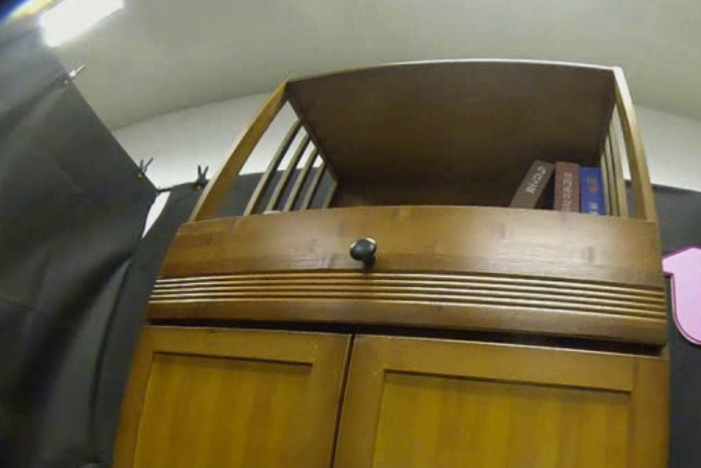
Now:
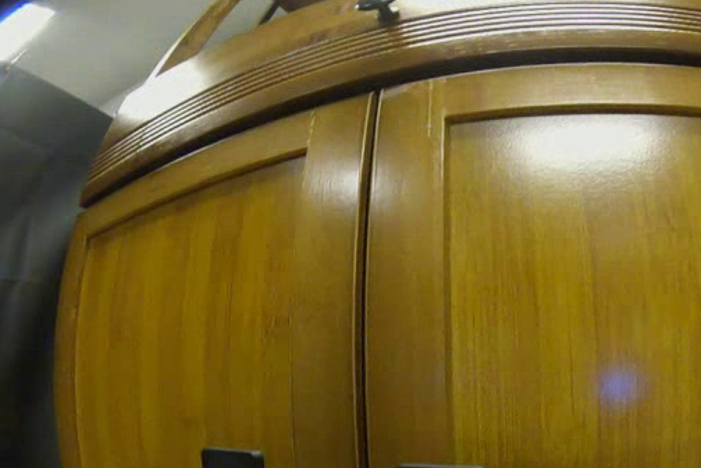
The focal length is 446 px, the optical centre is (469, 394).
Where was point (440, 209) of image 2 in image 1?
[374, 423]
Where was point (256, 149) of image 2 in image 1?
[283, 350]
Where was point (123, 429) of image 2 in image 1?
out of view
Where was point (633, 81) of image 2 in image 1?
[485, 360]
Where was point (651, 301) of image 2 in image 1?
out of view
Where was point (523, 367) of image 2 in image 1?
out of view
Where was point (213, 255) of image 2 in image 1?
[253, 409]
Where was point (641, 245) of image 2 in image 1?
[459, 456]
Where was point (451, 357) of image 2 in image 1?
out of view
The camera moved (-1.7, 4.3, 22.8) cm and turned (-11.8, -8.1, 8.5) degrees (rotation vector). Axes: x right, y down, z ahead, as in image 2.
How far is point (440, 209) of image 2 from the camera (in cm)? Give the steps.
Same point in image 1: (374, 423)
Lens distortion: too large to triangulate
Depth by eye ≈ 17.2 cm
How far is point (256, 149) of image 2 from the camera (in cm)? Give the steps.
Same point in image 1: (283, 350)
Lens distortion: too large to triangulate
Depth by eye ≈ 19.4 cm
